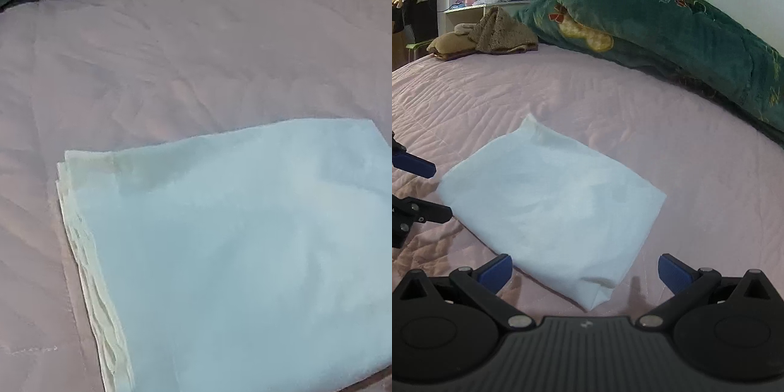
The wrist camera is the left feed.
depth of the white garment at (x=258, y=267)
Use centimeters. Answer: approx. 22.2 centimeters
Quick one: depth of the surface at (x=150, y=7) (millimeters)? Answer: approx. 601 millimeters
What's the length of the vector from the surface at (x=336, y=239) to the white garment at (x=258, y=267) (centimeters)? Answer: approx. 4.4 centimeters
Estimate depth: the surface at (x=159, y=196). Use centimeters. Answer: approx. 25.3 centimeters
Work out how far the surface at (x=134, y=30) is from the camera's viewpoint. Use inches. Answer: approx. 20.9 inches
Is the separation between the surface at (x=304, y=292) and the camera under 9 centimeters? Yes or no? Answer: no
